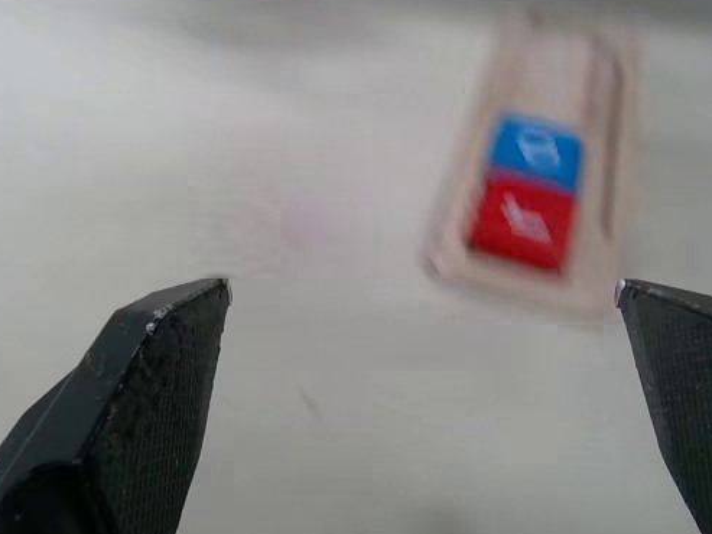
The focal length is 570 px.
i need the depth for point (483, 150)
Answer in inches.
8.5
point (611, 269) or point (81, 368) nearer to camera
point (81, 368)
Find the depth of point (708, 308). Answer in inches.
3.1
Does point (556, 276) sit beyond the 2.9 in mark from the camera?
yes
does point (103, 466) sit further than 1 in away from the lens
yes
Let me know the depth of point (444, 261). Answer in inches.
7.2
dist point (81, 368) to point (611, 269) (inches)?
6.4
